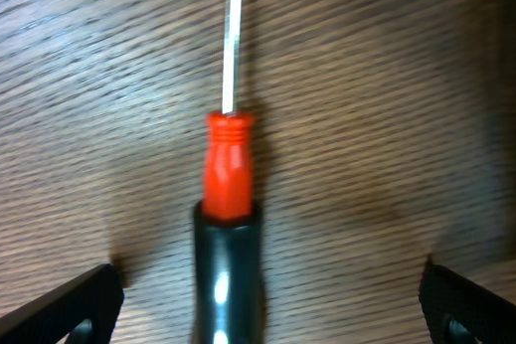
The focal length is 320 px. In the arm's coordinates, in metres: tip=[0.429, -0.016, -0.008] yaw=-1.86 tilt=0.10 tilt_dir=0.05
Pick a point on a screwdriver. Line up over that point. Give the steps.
Screwdriver: at (228, 214)
Spot straight below the gripper: (270, 272)
Error right in the picture ≈ -0.009 m
Error up in the picture ≈ 0.028 m
Picture right, in the arm's axes = (cos(yaw), sin(yaw)) = (cos(-1.86), sin(-1.86)) = (-0.285, -0.958)
Picture up, in the arm's axes = (-sin(yaw), cos(yaw)) = (0.958, -0.285)
Move = error right · picture right + error up · picture up = -0.009 · (-0.285, -0.958) + 0.028 · (0.958, -0.285) = (0.029, 0.001) m
New position = tip + move = (0.429, -0.016) + (0.029, 0.001) = (0.458, -0.015) m
Distance to move = √(0.029² + 0.001²) = 0.029 m
Lined up already (within 0.02 m)? 0.029 ≥ 0.02, so no
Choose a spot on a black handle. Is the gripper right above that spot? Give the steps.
Black handle: at (226, 241)
Spot straight below the gripper: (270, 272)
Error right in the picture ≈ -0.010 m
Error up in the picture ≈ 0.022 m
Picture right, in the arm's axes = (cos(yaw), sin(yaw)) = (cos(-1.86), sin(-1.86)) = (-0.285, -0.958)
Picture up, in the arm's axes = (-sin(yaw), cos(yaw)) = (0.958, -0.285)
Move = error right · picture right + error up · picture up = -0.010 · (-0.285, -0.958) + 0.022 · (0.958, -0.285) = (0.024, 0.003) m
New position = tip + move = (0.429, -0.016) + (0.024, 0.003) = (0.453, -0.013) m
Distance to move = √(0.024² + 0.003²) = 0.024 m
Lined up (within 0.02 m)? 0.024 ≥ 0.02, so no
